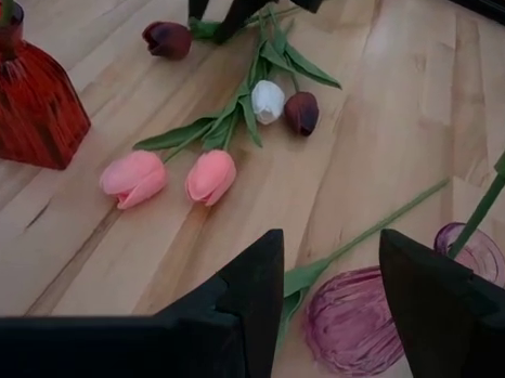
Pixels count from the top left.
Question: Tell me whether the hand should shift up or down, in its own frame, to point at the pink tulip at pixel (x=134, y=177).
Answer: down

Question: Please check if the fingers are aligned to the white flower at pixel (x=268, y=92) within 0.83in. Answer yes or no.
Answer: no

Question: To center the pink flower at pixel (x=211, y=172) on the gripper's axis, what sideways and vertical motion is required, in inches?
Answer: 3.3 left / 1.2 down

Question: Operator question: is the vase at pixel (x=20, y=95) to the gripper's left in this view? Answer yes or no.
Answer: yes

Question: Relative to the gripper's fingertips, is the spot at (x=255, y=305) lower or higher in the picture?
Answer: lower

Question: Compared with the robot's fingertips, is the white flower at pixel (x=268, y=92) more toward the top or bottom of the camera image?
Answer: top

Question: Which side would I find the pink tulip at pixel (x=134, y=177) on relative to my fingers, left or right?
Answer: left

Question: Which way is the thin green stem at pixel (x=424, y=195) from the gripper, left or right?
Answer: right

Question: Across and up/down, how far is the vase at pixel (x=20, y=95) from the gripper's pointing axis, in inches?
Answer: 7.4 left / 1.3 up

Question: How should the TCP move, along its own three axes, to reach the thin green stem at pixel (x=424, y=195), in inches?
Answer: 4.5 right / 3.0 down / 9.5 forward

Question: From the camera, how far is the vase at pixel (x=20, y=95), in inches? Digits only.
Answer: 8.7

